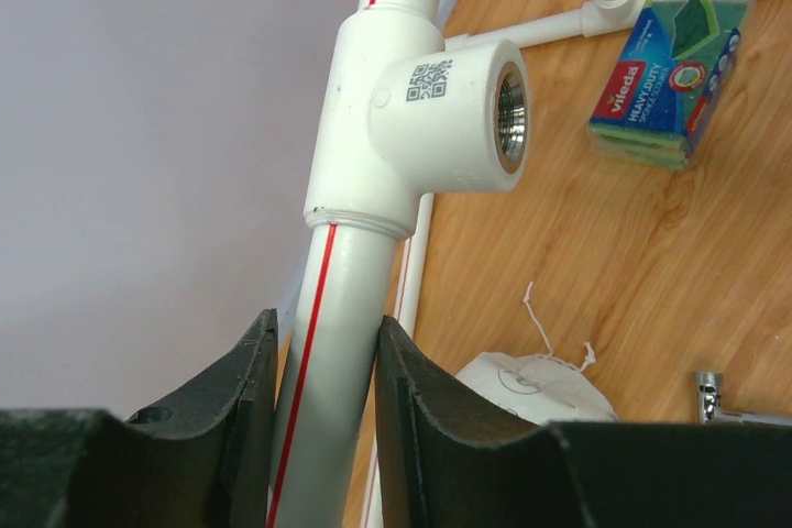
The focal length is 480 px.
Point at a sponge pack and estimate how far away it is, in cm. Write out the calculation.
Location: (657, 103)
Edges: (623, 50), (719, 95)
Apparent span = sqrt((719 - 623)^2 + (95 - 50)^2) = 106 px
Physical span ≈ 8.3 cm
Distance from the camera = focal length * physical span / apparent span = 480 * 8.3 / 106 = 37.6 cm
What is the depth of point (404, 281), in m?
0.545
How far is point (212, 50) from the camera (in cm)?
47.3
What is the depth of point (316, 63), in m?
0.558
